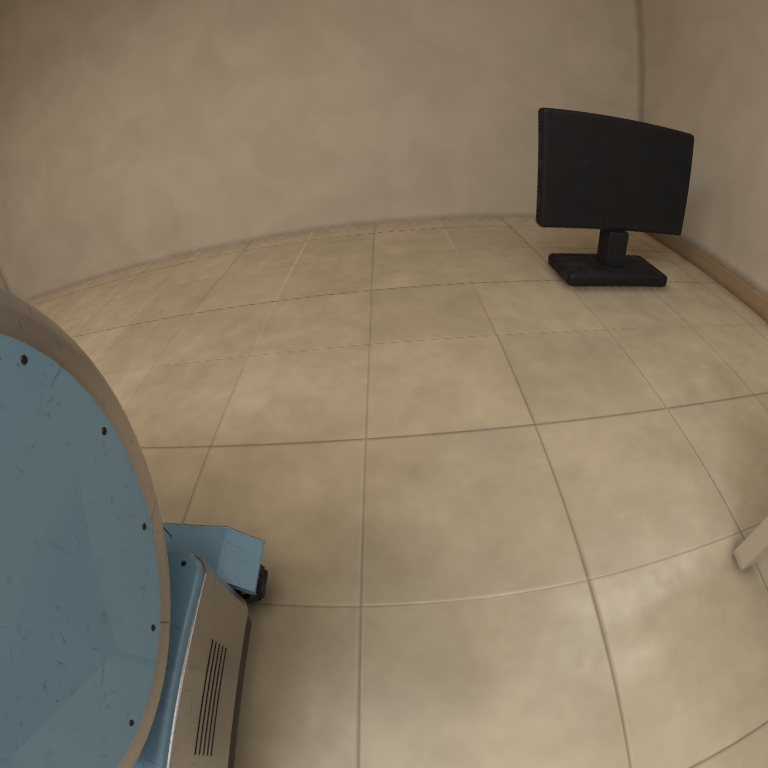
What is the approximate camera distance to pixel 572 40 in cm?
149.7

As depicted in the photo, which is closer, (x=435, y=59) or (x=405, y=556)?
(x=405, y=556)

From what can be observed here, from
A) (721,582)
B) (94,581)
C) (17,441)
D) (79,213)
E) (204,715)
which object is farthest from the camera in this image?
(79,213)

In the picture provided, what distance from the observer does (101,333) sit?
61.98 inches

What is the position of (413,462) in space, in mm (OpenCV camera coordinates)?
(64, 169, 834)

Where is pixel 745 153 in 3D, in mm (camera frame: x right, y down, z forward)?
(1679, -1071, 1038)

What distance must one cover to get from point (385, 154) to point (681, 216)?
162.4 cm

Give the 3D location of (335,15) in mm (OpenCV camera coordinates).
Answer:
(-267, -2032, 1481)

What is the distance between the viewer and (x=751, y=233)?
3.819 feet

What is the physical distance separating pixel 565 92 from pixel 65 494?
8.900 ft

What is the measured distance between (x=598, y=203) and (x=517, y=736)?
165.5 centimetres

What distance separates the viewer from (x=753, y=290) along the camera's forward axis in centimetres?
119.6

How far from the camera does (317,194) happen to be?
218.0cm

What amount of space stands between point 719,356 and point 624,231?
66.4 centimetres

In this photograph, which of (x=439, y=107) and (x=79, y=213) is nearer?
(x=439, y=107)

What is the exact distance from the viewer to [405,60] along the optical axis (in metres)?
1.669

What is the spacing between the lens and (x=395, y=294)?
1.478 metres

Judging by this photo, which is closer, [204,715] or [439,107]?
[204,715]

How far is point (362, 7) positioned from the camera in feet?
4.768

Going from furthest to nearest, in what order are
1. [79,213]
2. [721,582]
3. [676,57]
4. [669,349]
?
[79,213] → [676,57] → [669,349] → [721,582]

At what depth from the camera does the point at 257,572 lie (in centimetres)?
53.4

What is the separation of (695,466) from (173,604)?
103.7 centimetres

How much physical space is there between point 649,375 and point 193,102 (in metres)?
2.659
